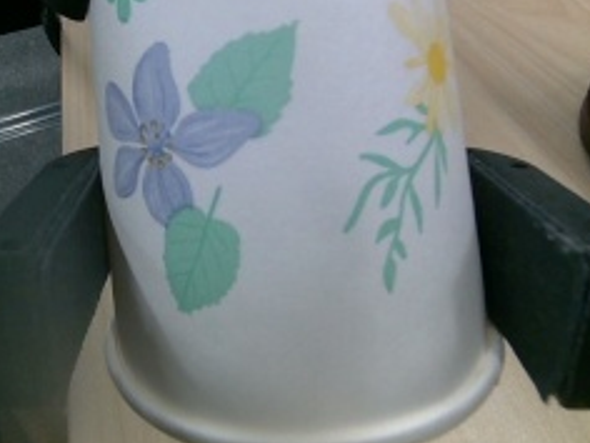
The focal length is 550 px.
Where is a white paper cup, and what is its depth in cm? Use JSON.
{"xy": [296, 138], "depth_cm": 5.7}
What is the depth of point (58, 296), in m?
0.063
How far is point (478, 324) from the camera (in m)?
0.070
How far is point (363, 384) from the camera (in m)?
0.060
